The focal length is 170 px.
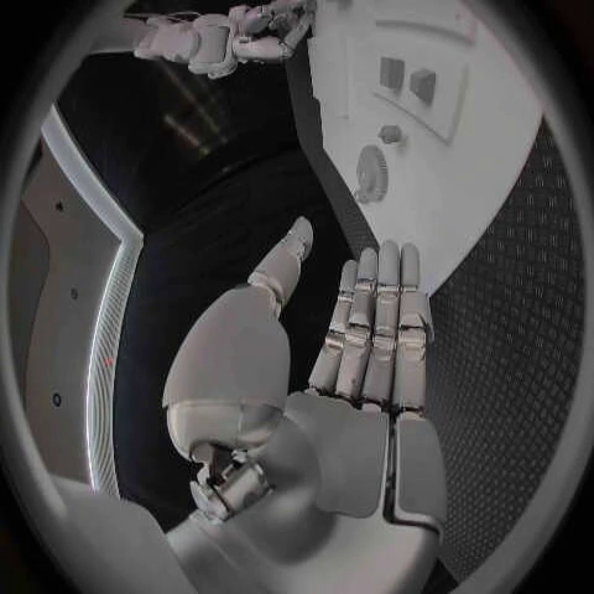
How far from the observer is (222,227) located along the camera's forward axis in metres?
0.872

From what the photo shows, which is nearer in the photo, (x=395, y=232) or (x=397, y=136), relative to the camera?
(x=397, y=136)

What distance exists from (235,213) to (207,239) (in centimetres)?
20.2

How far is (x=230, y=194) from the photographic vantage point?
3.041 feet

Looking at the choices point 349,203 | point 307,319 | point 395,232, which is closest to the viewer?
point 395,232

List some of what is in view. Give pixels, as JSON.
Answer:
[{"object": "board", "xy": [495, 160]}]

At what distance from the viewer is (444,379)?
15.1 centimetres

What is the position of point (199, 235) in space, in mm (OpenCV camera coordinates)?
(-594, -300, 887)

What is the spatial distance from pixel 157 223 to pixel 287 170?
1.013 m

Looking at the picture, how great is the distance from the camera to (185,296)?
0.800 m

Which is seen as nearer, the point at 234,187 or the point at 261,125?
the point at 261,125

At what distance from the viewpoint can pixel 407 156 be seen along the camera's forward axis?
0.397ft

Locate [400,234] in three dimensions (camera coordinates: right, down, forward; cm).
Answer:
(12.0, -6.1, 17.7)

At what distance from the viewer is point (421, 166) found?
0.110 m

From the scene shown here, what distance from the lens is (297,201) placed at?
846 millimetres

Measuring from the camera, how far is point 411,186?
0.132 meters

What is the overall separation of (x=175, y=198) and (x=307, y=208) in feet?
2.995

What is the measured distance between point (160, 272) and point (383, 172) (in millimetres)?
1237
